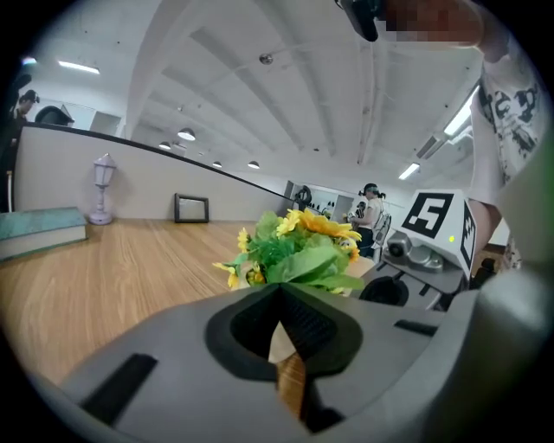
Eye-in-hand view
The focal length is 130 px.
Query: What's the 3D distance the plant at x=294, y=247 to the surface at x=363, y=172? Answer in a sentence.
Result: The surface at x=363, y=172 lies at a distance from the plant at x=294, y=247 of about 18.1 feet.
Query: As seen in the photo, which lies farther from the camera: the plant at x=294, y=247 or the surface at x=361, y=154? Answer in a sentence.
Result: As for the plant at x=294, y=247 and the surface at x=361, y=154, the farther away is the surface at x=361, y=154.
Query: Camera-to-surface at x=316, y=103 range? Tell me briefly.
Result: The surface at x=316, y=103 is at a depth of 7.9 feet.
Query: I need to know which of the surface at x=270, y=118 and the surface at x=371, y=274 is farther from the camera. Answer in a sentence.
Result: In this photo, of the surface at x=270, y=118 and the surface at x=371, y=274, the more distant one is the surface at x=270, y=118.
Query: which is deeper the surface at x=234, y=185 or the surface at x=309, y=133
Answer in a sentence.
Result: Between the surface at x=234, y=185 and the surface at x=309, y=133, the greater distance from the camera belongs to the surface at x=309, y=133.
